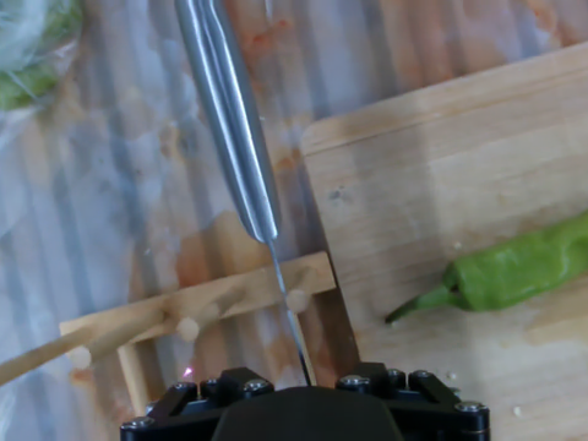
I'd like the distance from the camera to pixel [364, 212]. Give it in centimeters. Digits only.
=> 30.1
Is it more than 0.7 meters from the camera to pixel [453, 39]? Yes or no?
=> No
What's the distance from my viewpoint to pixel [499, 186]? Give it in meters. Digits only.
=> 0.294
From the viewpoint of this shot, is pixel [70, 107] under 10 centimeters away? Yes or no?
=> No
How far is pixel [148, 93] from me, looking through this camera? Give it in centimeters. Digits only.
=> 33.0
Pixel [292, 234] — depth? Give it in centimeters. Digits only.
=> 32.1
